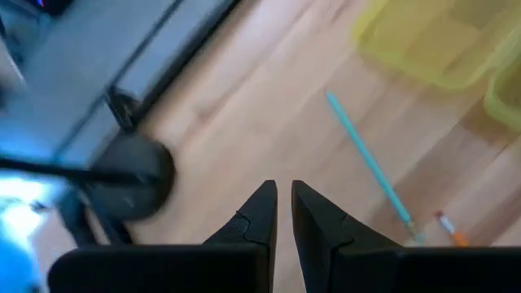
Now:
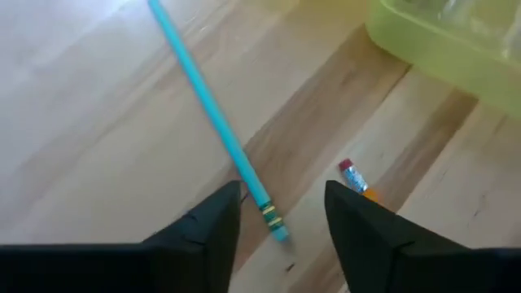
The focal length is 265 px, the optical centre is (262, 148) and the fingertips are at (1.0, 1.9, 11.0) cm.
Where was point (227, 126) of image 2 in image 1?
[382, 173]
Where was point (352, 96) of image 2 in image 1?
[468, 156]
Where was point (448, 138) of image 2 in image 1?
out of view
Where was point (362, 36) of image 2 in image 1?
[479, 110]
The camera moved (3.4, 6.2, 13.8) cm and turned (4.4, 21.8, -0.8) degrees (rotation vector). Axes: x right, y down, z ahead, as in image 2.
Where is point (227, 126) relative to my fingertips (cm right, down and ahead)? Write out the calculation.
Same point in image 1: (382, 173)
Lens distortion: small
With the camera's turn undone = (382, 173) rotated by (-4.4, -21.8, 0.8) degrees = (274, 192)
Parallax in y = 192 - 126 = 66 px
Pixels from centre = 192 - 148 = 44 px
Depth = (focal length * move down - pixels from centre * move ahead) / parallax = (265 * 6.2 - 44 * 13.8) / 66 = (1643 - 607.2) / 66 = 1035.8 / 66 = 15.7 cm
Right of the camera = (x - centre x) * depth / focal length = (227 - 262) * 15.7 / 265 = -2.1 cm
Down from the camera = (y - centre y) * depth / focal length = (126 - 148) * 15.7 / 265 = -1.3 cm
Offset = (right, down, depth) - fingertips = (-2.1, -1.3, 15.7) - (1.0, 1.9, 11.0) = (-3.1, -3.2, 4.7) cm
Between the fingers? no
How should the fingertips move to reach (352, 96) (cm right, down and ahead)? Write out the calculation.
Same point in image 1: (468, 156)
Lens distortion: small
With the camera's turn undone = (468, 156) rotated by (-4.4, -21.8, 0.8) degrees = (339, 175)
Parallax in y = 175 - 96 = 79 px
Pixels from centre = 175 - 148 = 27 px
Depth = (focal length * move down - pixels from centre * move ahead) / parallax = (265 * 6.2 - 27 * 13.8) / 79 = (1643 - 372.6) / 79 = 1270.4 / 79 = 16.1 cm
Right of the camera = (x - centre x) * depth / focal length = (352 - 262) * 16.1 / 265 = 5.5 cm
Down from the camera = (y - centre y) * depth / focal length = (96 - 148) * 16.1 / 265 = -3.2 cm
Offset = (right, down, depth) - fingertips = (5.5, -3.2, 16.1) - (1.0, 1.9, 11.0) = (4.5, -5.1, 5.1) cm
Between the fingers? no
